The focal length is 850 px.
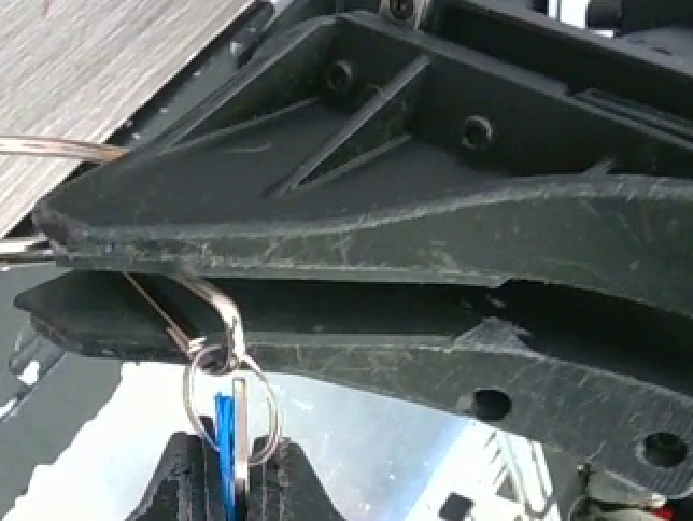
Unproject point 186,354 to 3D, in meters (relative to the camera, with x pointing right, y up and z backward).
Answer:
(-0.026, -0.015, -0.132)

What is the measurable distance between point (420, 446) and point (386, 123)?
62.9cm

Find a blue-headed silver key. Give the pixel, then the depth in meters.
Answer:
(222, 438), 0.116 meters

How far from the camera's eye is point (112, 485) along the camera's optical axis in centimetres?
47.4

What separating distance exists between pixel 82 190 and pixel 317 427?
20.16 inches

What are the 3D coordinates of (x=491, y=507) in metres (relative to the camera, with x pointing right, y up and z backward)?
(0.151, -0.259, -0.885)

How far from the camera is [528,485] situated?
917mm

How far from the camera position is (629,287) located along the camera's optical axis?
143mm

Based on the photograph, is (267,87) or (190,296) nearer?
(190,296)

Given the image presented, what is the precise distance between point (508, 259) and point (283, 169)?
4.0cm

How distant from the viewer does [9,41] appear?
0.380 meters

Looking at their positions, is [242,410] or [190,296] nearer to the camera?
[242,410]

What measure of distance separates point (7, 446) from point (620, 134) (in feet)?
1.188

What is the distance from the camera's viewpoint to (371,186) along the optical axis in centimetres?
14.6

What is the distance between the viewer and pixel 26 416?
419 mm

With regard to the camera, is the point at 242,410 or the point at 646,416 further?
the point at 646,416

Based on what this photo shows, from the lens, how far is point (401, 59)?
0.166 metres

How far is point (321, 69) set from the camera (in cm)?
17.3
